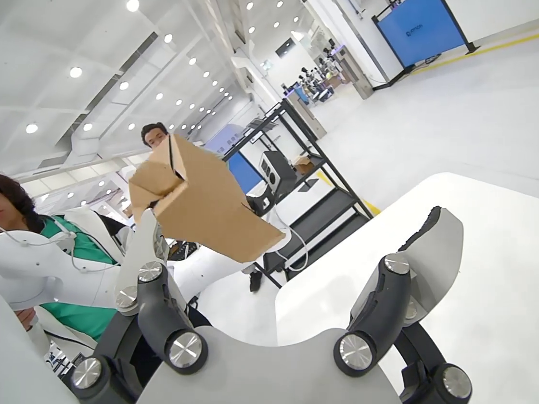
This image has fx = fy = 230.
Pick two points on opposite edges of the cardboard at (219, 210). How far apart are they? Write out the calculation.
True size ≈ 19.8 cm
Opposite edges: (138, 168), (277, 241)
Apparent size = √((277 - 138)² + (241 - 168)²) = 157 px
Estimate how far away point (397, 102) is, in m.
3.28
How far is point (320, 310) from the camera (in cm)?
54.6
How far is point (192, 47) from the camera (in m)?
4.85
